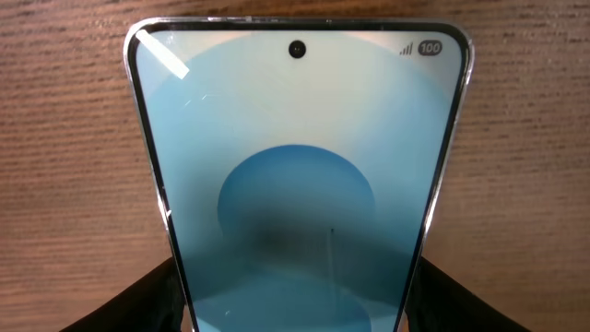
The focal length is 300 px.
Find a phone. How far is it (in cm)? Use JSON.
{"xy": [298, 109], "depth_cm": 6.7}
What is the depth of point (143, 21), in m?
0.067
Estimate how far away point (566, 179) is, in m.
0.090
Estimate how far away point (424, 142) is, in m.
0.070
